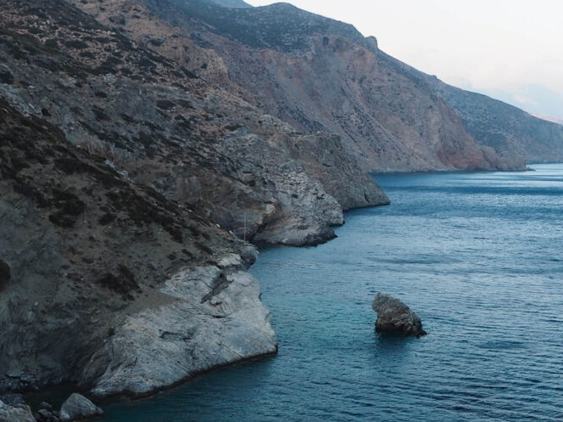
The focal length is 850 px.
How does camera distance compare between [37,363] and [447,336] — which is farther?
[447,336]

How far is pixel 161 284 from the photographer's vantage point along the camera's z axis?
59224mm

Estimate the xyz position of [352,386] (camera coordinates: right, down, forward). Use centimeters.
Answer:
(447, 1107, 5267)

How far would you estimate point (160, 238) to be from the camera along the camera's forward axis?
2483 inches

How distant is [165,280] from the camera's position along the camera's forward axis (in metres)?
59.7

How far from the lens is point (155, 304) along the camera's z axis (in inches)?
2248

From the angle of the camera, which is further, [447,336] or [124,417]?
[447,336]

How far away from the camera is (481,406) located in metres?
47.3

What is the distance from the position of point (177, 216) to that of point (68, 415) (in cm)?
2429

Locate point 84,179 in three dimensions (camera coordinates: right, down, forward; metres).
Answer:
(-13.89, -2.07, 63.16)

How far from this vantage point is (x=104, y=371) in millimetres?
52941

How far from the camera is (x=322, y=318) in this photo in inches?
2821

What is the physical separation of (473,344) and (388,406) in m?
15.8

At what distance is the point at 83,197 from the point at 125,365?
47.0 ft

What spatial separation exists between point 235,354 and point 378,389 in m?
11.1

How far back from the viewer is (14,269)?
174 ft

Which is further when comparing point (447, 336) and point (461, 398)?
point (447, 336)

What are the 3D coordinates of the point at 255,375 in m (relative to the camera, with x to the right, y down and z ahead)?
(-1.72, 10.80, 55.43)

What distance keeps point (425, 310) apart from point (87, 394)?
3300 cm

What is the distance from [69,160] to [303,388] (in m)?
24.6

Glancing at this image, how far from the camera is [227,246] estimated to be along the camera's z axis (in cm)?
6800
